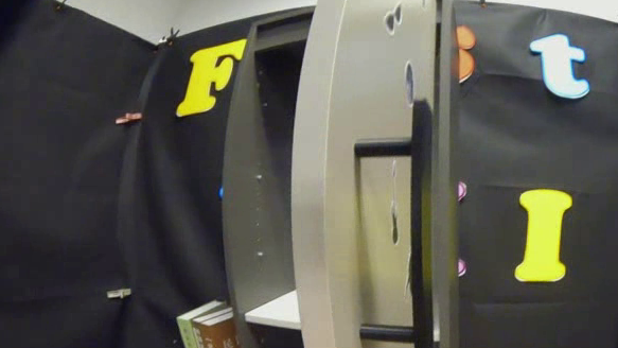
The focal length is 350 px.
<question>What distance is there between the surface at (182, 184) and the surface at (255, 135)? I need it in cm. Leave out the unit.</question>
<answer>61.8</answer>
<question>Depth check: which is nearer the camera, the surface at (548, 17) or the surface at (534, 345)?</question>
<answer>surface at (534, 345)</answer>
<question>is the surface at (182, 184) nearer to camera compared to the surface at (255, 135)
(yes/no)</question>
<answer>No.</answer>
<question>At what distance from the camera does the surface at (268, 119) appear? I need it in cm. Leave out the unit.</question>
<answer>73.7</answer>
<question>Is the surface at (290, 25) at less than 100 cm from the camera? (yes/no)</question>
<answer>Yes.</answer>
